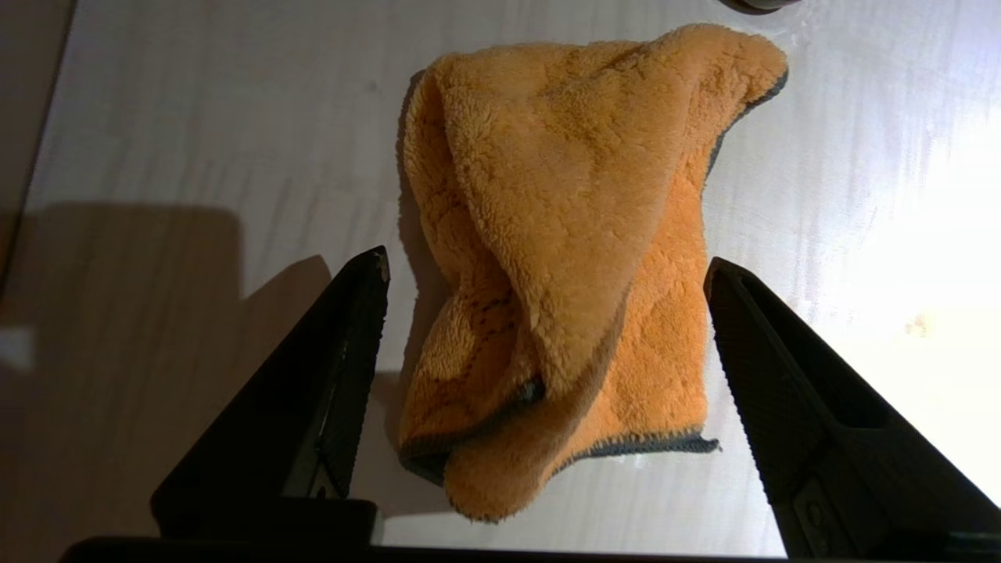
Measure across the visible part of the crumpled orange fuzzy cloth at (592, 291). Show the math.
Physical size ≈ 14.5 cm
Edge pixels: (591, 457), (594, 42)
Size in the image = √((594 − 591)² + (457 − 42)²) = 415 px
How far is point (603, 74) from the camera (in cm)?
15.3
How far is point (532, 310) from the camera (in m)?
0.129
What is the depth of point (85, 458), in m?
0.153
